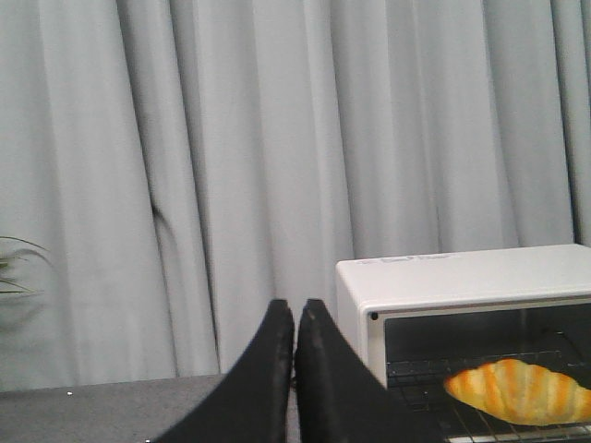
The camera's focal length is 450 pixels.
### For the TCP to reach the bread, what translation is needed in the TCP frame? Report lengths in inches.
8.9 to the right, 10.4 down and 10.3 forward

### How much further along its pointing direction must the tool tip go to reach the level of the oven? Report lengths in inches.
11.8

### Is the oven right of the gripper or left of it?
right

